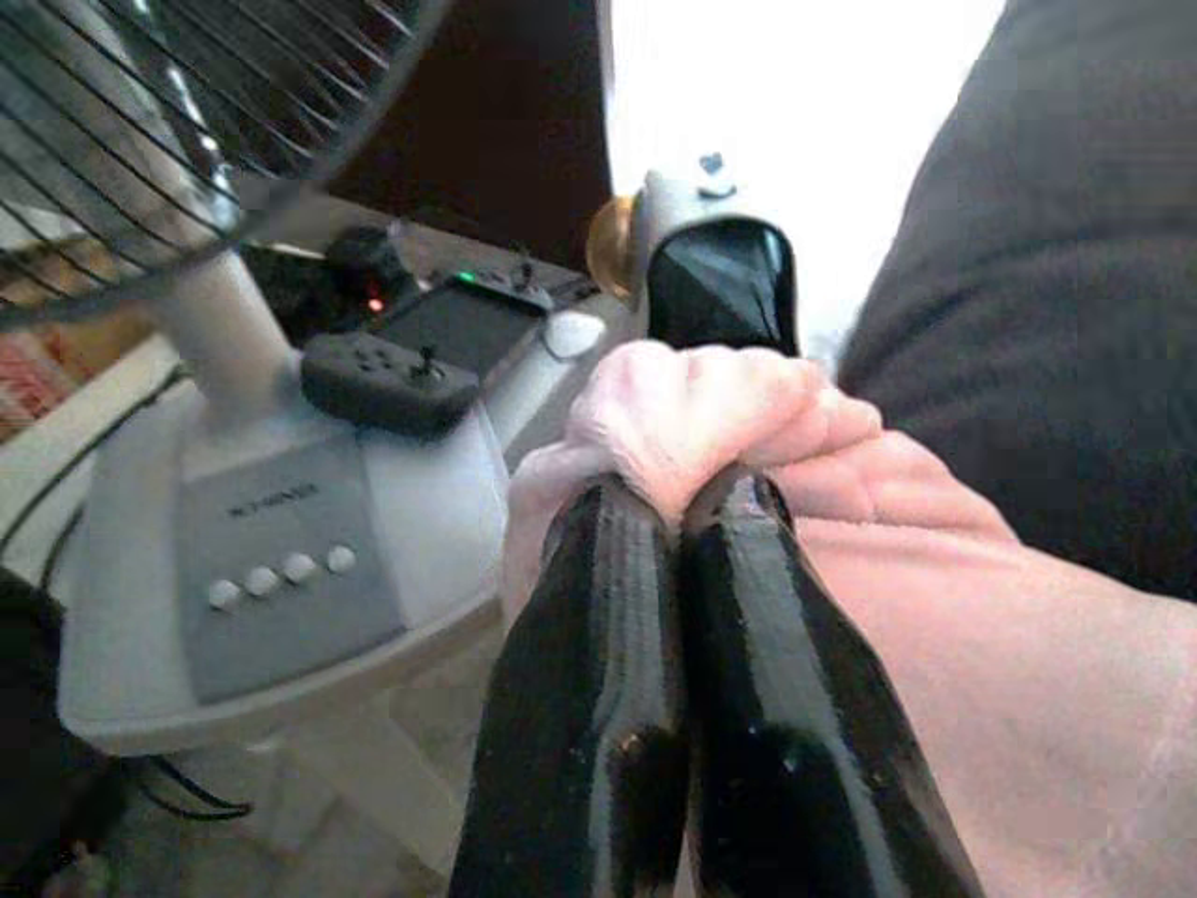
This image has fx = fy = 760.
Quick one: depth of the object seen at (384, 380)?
Roughly 0.408 meters

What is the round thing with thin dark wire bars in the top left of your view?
It is the wire guard of an electric fan.

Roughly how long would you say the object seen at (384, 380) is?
Roughly 0.094 meters

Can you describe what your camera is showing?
Two glossy black gripper fingers are in front of a person's hand, with a grey fan base holding a dark handheld controller on the left and dark fabric on the right.

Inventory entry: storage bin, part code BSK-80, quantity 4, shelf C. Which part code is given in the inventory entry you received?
BSK-80

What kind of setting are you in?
Indoors, in a cluttered room

